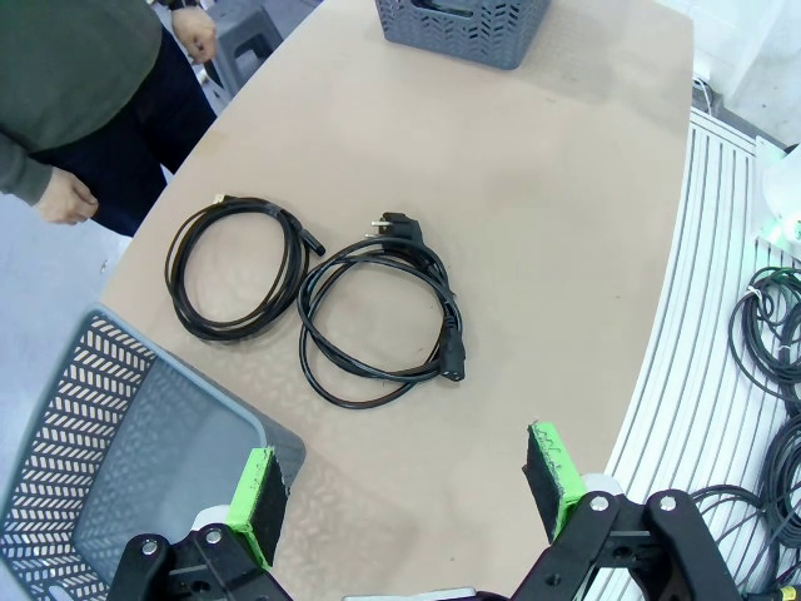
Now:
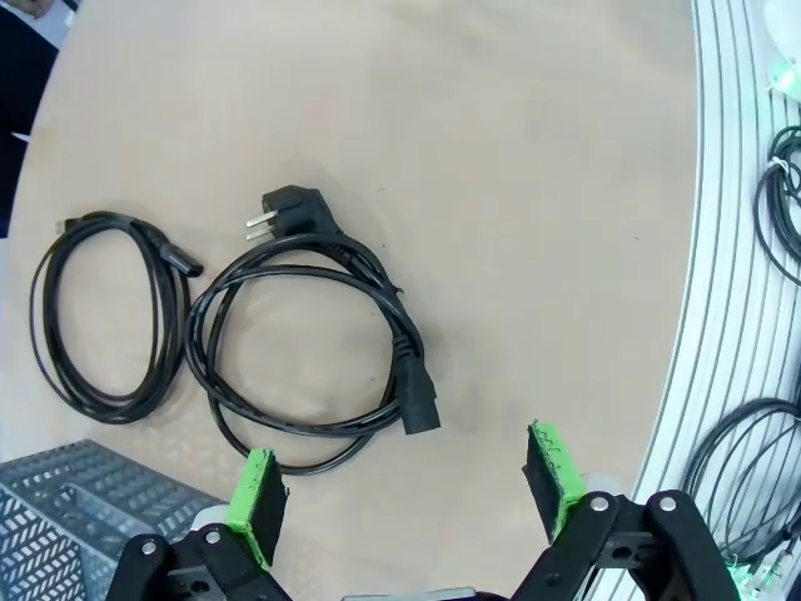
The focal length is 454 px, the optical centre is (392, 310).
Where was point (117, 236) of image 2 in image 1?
[264, 218]
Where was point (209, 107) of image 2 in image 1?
[351, 158]
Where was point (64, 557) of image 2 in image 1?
[98, 446]
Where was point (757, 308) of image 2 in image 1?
[726, 406]
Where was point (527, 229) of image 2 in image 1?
[543, 278]
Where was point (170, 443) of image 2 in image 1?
[251, 366]
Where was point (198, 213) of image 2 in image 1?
[328, 219]
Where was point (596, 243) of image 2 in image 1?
[589, 296]
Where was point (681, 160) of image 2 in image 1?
[657, 257]
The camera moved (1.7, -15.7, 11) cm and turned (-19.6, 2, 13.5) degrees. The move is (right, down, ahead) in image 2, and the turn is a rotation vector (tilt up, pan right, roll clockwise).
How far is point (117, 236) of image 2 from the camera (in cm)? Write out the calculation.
Same point in image 1: (264, 218)
Lens distortion: too large to triangulate
Estimated depth ≈ 30.2 cm
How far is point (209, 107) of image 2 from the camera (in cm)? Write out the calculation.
Same point in image 1: (351, 158)
Lens distortion: too large to triangulate
Estimated depth ≈ 29.9 cm
